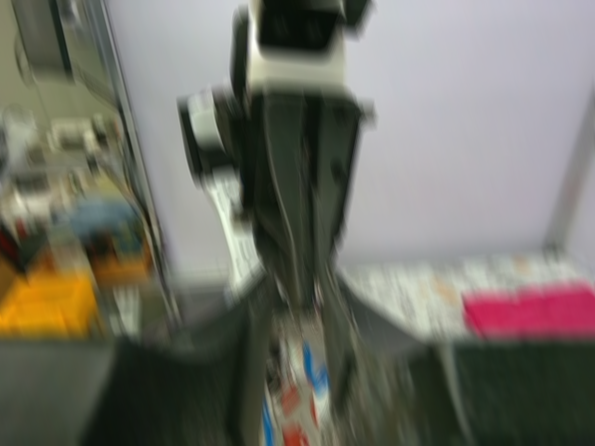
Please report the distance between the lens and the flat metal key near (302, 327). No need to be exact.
18 cm
